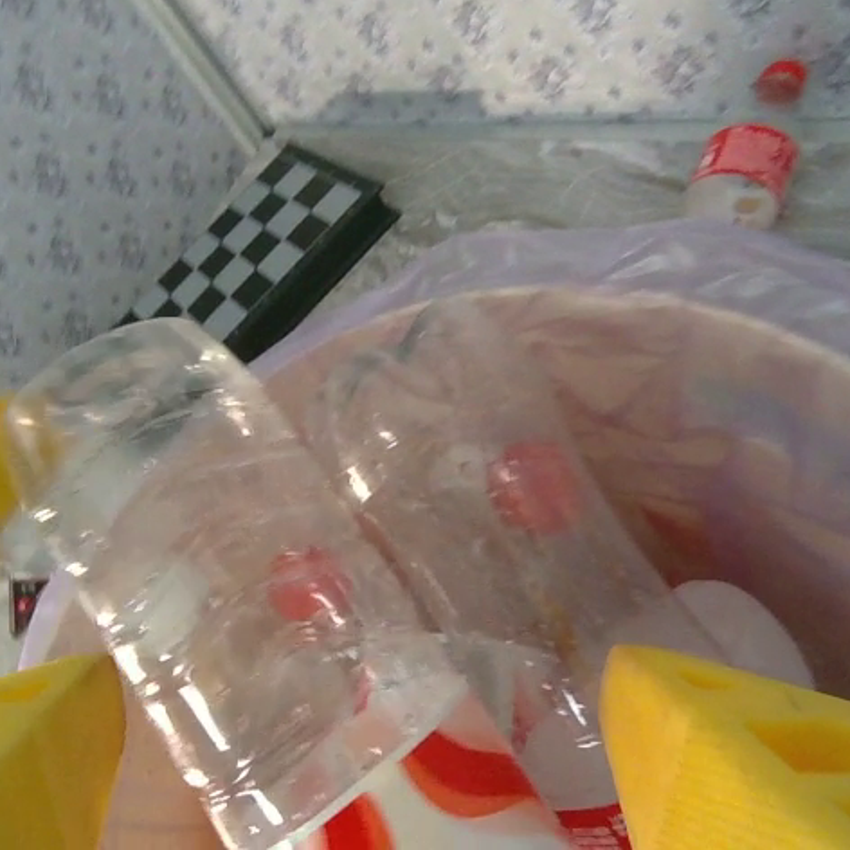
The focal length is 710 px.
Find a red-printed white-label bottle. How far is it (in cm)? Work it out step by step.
Position in the image: (739, 184)
Endpoints: (719, 129), (798, 159)
Apparent size = sqrt((798 - 719)^2 + (159 - 129)^2) = 85 px
Physical size: about 5.6 cm
Depth = focal length * physical size / apparent size = 710 * 5.6 / 85 = 46.8 cm
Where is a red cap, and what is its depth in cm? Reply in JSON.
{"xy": [778, 85], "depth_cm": 51.7}
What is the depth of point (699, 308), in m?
0.166
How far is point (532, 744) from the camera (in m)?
0.161
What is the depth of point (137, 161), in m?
0.839
